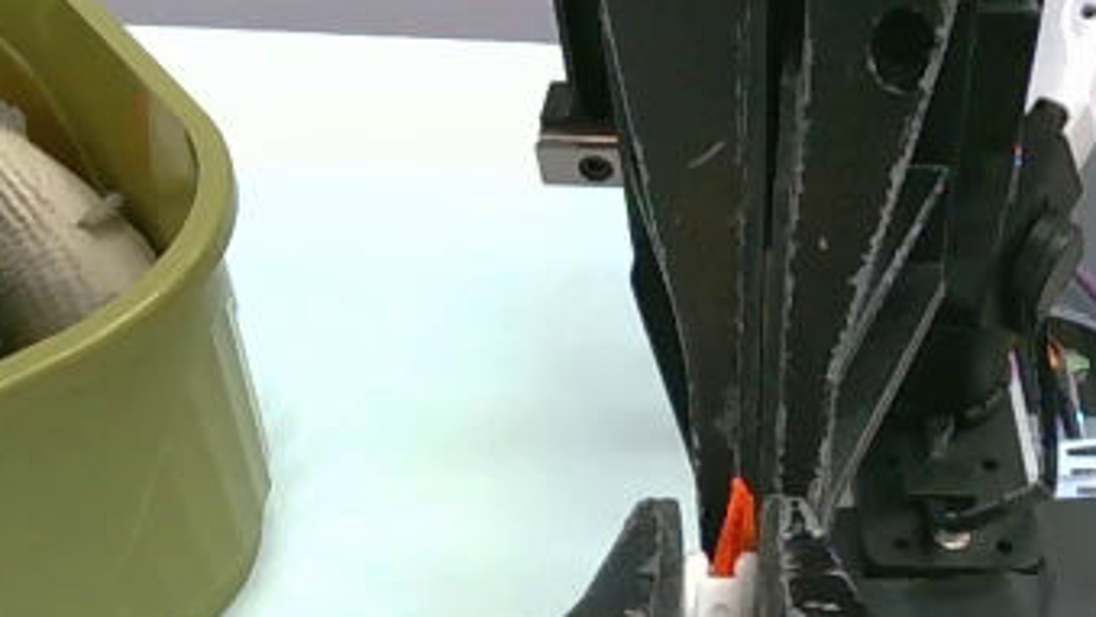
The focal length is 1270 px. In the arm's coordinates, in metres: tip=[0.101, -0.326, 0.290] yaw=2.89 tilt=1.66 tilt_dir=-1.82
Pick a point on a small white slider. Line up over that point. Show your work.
Small white slider: at (716, 608)
Where the gripper would land: below the picture
Offset right in the picture ~ -0.001 m
Offset up in the picture ~ -0.012 m, after correcting for the viewing angle (in raw pixels, the point is above the landing spot)
Picture right, in the arm's axes = (cos(yaw), sin(yaw)) = (cos(2.89), sin(2.89)) = (-0.969, 0.249)
Picture up, in the arm's axes = (-sin(yaw), cos(yaw)) = (-0.249, -0.969)
Move = offset right * picture right + offset up * picture up = -0.001 * (-0.969, 0.249) + (-0.012) * (-0.249, -0.969) = (0.004, 0.011) m
Goal = tip + move = (0.101, -0.326) + (0.004, 0.011) = (0.105, -0.315) m
Distance to move = sqrt(0.004**2 + 0.011**2) = 0.012 m
Lined up already (within 0.02 m)? 0.012 < 0.02, so yes
